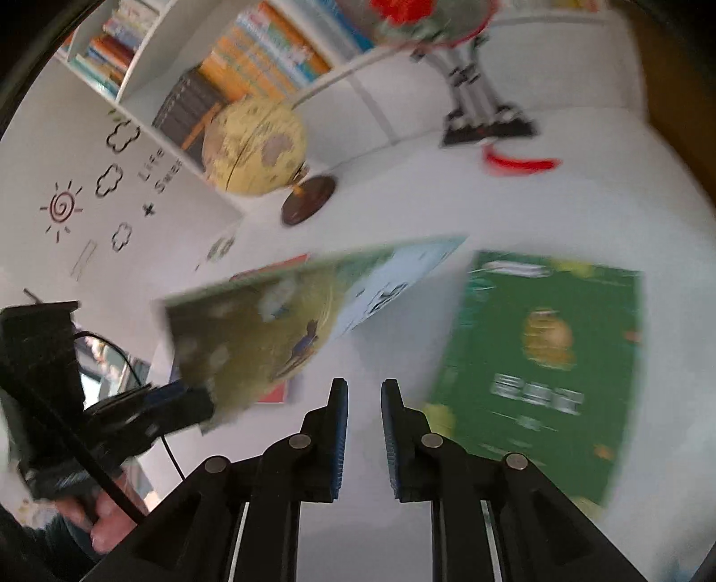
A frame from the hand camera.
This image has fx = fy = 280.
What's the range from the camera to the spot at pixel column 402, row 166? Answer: Roughly 39.7 cm
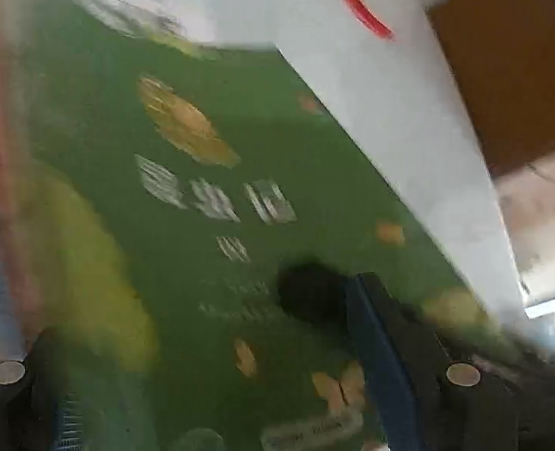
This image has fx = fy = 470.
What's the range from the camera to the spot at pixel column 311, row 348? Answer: Roughly 13.6 cm
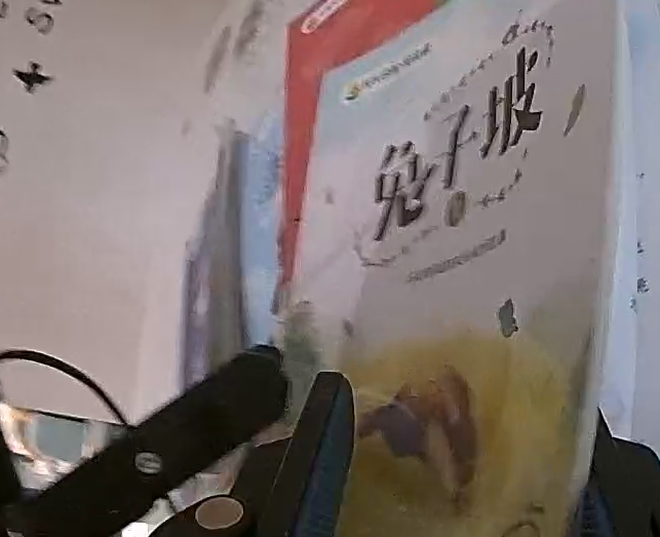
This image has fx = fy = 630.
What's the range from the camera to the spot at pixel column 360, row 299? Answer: Roughly 19.8 cm
